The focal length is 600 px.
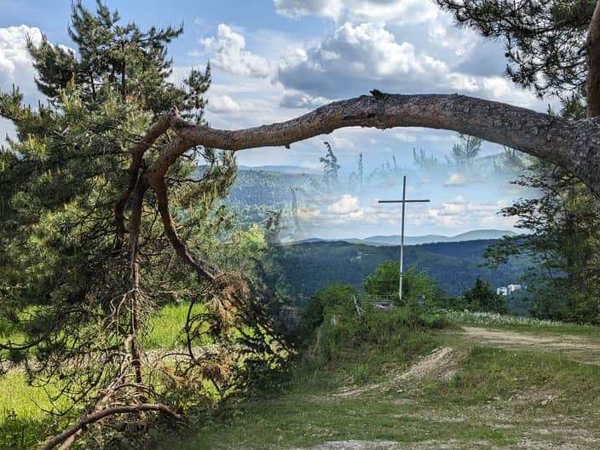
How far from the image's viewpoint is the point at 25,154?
19.8 ft

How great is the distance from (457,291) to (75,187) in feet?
48.7

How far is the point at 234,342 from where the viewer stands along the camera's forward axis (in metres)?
6.34

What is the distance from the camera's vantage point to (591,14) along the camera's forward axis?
6.49 m

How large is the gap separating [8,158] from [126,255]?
5.45ft

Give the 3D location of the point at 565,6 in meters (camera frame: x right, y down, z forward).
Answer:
(2.88, -2.37, 6.56)

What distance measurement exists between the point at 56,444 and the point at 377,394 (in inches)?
201

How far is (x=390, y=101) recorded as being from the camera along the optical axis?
327cm

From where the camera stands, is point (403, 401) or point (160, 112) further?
point (160, 112)

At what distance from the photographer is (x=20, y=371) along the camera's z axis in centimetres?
1233

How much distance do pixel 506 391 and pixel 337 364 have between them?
3002 mm

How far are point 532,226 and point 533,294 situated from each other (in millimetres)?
3613

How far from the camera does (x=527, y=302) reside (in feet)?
56.6

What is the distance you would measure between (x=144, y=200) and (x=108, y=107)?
45.7 inches

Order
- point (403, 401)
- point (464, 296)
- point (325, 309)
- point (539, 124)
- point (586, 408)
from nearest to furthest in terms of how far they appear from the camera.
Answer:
point (539, 124), point (586, 408), point (403, 401), point (325, 309), point (464, 296)

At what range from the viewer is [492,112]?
9.58 ft

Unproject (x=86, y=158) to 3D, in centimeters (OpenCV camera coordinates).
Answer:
(-207, -64, 576)

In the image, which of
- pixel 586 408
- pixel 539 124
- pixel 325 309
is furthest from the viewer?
pixel 325 309

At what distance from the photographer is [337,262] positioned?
1424 cm

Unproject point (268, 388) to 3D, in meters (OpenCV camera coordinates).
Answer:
(-0.36, 1.82, 6.68)

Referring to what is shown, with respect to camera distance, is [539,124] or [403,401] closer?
[539,124]

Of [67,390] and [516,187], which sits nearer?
[67,390]

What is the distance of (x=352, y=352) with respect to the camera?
10242 mm
